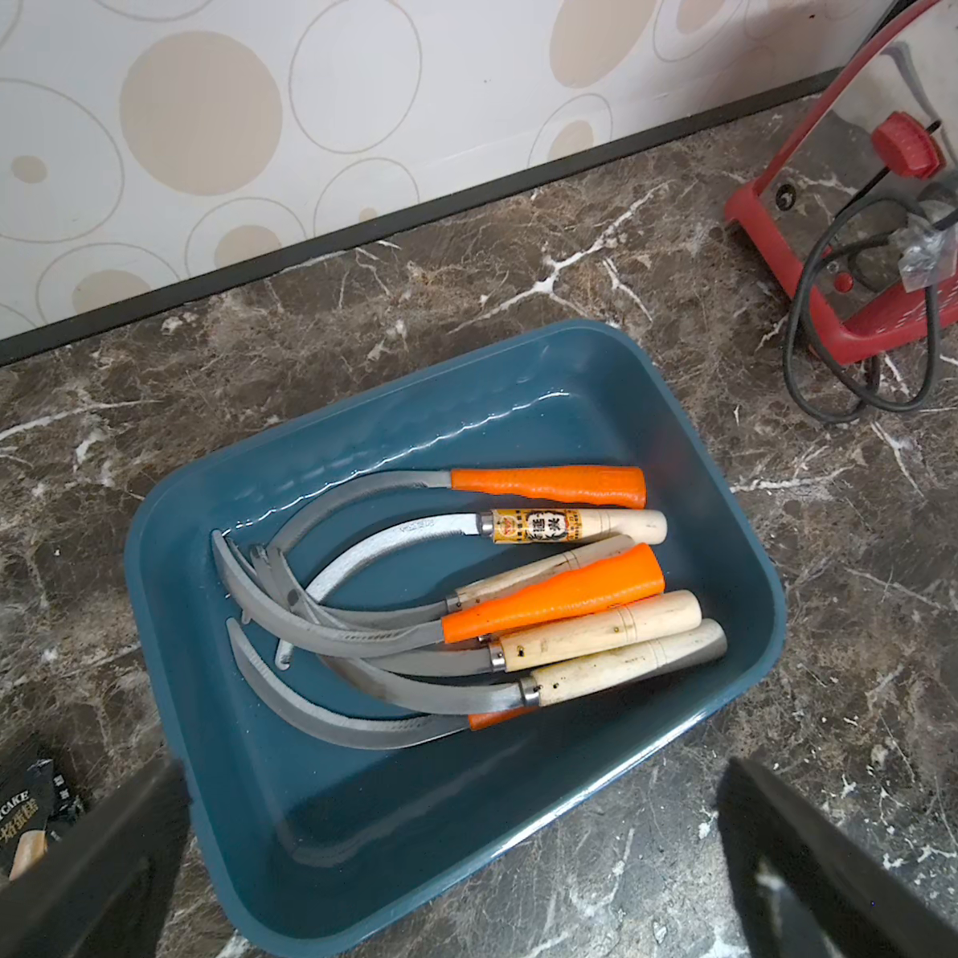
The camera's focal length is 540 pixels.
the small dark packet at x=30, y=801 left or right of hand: left
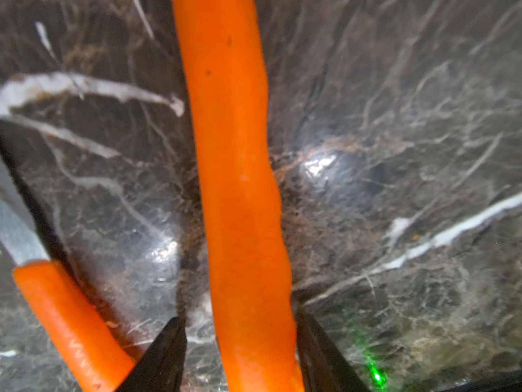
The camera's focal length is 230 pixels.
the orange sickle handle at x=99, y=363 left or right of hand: left
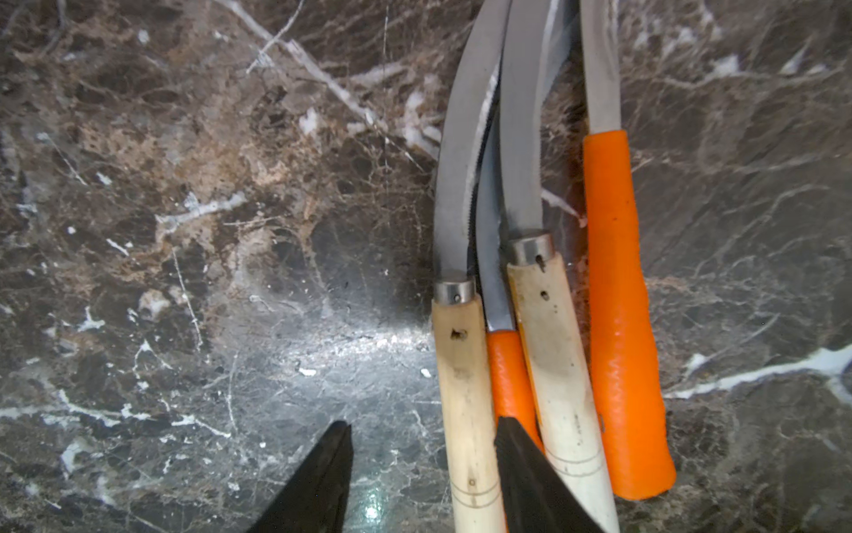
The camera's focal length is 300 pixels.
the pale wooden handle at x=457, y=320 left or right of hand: right
